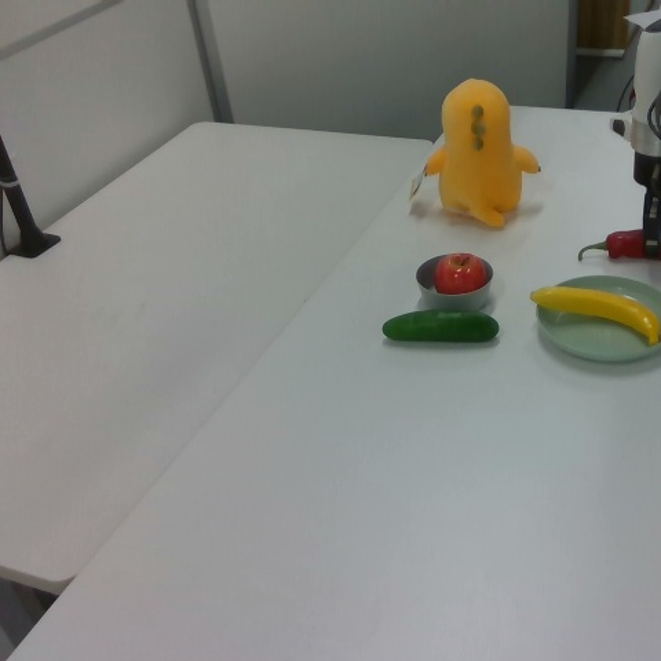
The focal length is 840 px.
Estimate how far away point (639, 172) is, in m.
1.240
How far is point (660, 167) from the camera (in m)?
1.217
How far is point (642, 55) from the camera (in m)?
1.136
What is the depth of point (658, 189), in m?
1.235
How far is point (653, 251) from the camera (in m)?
1.309
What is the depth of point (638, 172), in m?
1.244
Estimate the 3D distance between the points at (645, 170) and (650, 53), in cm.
17.4
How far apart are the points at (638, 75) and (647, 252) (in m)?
0.284
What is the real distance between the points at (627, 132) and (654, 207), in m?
0.117
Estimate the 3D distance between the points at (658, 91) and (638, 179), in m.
0.147
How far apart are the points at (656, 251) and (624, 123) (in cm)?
20.9
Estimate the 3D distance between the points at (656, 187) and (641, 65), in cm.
18.3
